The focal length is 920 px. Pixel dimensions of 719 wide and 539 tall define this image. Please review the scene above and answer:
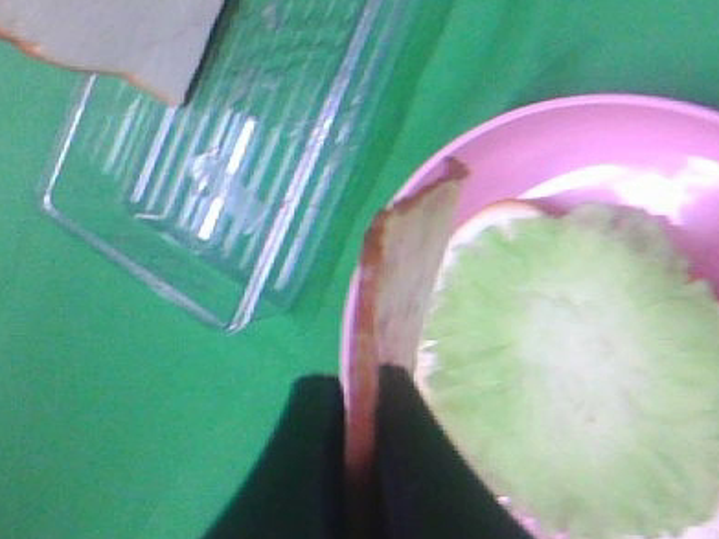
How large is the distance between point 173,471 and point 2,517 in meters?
0.125

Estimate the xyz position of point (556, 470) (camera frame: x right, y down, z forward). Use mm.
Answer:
(69, 70, 334)

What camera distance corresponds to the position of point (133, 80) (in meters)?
0.418

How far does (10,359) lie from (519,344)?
30.4 centimetres

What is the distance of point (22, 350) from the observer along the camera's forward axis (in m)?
0.505

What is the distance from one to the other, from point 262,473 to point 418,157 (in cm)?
30.8

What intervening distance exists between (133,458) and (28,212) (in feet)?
0.490

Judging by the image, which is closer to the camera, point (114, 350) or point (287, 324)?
point (287, 324)

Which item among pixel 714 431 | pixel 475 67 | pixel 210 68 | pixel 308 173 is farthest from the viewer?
pixel 210 68

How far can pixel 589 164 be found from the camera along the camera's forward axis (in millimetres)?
347

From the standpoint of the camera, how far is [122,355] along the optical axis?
18.51 inches

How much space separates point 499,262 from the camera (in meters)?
0.343

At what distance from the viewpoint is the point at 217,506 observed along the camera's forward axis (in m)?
0.439

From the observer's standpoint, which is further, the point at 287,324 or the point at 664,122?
the point at 287,324

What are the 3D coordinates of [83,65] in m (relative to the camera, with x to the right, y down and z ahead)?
(-0.119, -0.088, 0.390)

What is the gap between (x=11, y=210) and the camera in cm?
51.1

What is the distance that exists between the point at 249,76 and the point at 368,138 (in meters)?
0.074

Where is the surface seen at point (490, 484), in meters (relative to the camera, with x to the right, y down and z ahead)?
(0.048, 0.078, 0.346)

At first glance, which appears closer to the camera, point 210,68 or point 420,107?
point 420,107

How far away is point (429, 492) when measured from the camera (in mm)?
88

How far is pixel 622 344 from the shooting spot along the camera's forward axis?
0.323m

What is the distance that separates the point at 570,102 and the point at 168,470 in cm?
26.2

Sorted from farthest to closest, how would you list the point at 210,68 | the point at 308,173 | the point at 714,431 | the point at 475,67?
the point at 210,68 > the point at 308,173 > the point at 475,67 > the point at 714,431
